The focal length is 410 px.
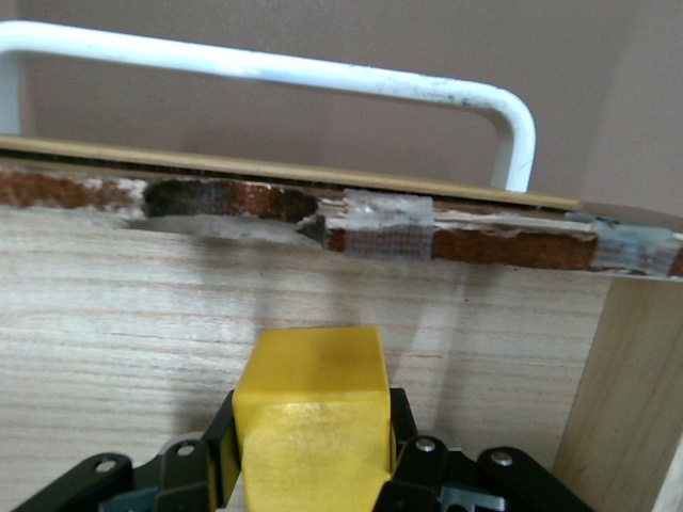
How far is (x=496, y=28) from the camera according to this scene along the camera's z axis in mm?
244

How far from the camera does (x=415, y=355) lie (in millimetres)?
181

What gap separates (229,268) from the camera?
0.532 ft

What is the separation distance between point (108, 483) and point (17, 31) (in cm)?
11.8

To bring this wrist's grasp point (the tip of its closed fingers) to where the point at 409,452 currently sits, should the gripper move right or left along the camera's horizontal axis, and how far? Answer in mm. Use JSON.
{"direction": "right", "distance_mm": 28}

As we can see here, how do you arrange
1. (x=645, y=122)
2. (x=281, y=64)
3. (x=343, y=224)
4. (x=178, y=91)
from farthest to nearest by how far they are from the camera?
1. (x=645, y=122)
2. (x=178, y=91)
3. (x=281, y=64)
4. (x=343, y=224)

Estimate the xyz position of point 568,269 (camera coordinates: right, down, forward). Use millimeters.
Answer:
(55, 3, 100)

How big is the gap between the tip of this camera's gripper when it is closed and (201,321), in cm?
5.8

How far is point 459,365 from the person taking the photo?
0.184 meters

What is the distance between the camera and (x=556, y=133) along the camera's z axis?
0.882ft

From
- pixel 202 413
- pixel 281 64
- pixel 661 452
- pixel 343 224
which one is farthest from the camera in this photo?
pixel 202 413

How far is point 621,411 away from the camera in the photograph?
0.546 ft

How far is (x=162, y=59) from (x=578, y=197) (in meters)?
0.275

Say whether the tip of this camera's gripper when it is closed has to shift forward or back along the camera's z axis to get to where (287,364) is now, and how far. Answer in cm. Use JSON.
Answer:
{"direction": "back", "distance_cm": 2.5}

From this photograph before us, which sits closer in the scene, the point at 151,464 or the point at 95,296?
the point at 151,464

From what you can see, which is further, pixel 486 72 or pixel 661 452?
pixel 486 72

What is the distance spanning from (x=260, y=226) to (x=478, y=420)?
14.9 centimetres

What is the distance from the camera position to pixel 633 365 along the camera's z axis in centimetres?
16.3

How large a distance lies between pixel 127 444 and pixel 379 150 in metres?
0.209

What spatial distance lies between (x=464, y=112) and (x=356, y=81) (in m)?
0.164

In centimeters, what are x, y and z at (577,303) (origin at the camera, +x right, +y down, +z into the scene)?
(10.2, 2.0, 17.9)

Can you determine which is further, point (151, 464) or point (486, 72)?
point (486, 72)

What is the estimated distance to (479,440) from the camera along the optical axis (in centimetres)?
19.8

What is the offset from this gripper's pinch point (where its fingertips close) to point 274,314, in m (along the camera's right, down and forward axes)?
(-0.018, -0.037, 0.006)

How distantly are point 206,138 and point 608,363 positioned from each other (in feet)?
0.799

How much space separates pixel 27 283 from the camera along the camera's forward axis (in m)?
0.158

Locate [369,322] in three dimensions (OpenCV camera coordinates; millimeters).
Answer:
(11, 27, 174)
